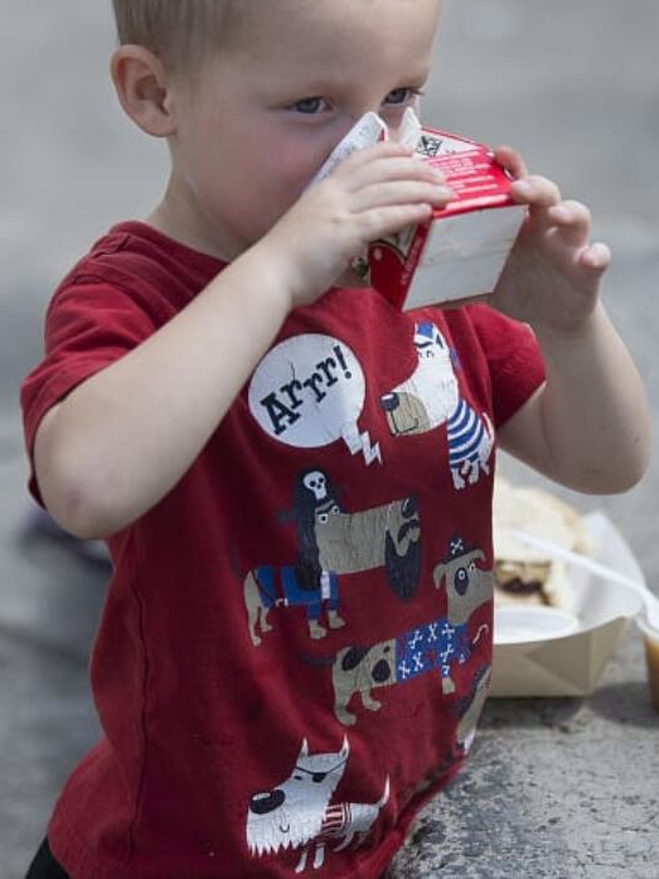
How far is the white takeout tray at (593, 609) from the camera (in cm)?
510.2
